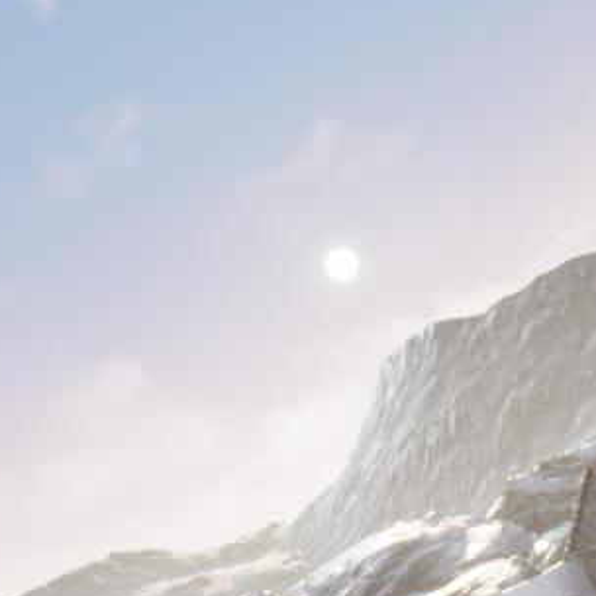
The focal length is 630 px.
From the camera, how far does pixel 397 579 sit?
3706cm

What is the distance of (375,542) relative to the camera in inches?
1684

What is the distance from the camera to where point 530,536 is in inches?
1562

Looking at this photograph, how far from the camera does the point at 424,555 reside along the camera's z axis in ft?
126

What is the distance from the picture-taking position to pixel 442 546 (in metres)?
39.4

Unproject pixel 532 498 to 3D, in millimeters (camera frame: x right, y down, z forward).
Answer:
(16102, 13991, 43848)

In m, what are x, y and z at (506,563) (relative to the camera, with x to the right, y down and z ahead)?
(10.02, 12.89, 30.61)

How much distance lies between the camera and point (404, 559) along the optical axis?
128ft

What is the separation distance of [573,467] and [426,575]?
1472cm

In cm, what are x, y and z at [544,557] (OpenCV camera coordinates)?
(1378, 1470, 3576)

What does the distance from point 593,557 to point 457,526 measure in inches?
658

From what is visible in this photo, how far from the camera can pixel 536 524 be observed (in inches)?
1703

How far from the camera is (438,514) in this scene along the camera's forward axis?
4438 centimetres

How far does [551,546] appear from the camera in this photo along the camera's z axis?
36.1 m
